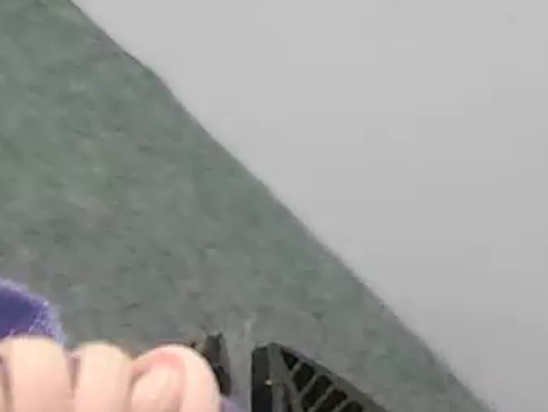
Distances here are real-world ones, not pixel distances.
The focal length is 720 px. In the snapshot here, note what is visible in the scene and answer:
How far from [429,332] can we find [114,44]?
29.5 centimetres

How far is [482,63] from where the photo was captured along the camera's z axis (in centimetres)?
38.8

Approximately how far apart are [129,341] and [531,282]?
22.9cm

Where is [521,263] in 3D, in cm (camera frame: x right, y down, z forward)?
(14.4, 3.3, 41.6)

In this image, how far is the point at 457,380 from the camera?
45.9 centimetres

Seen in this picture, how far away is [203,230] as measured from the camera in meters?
0.44

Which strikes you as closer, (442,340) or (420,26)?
(420,26)

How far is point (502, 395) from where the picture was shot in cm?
45.3

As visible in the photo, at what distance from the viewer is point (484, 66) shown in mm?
388

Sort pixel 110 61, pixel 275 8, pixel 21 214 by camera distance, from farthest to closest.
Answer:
pixel 110 61 > pixel 275 8 > pixel 21 214

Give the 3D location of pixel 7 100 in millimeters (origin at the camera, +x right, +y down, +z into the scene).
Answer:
(-157, -62, 436)

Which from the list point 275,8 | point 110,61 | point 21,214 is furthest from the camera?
point 110,61

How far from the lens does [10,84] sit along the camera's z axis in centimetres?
44.7

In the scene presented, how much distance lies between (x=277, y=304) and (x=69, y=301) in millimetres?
122

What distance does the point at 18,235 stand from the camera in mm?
379

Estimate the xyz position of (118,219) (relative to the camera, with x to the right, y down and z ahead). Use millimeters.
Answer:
(-89, 8, 416)

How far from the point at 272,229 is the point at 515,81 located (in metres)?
0.18

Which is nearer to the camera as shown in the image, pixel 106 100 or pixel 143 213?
pixel 143 213

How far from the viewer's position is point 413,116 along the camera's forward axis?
1.377 ft

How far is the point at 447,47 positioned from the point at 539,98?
5.7 cm

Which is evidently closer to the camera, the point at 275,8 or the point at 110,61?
the point at 275,8

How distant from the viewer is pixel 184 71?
49.8cm
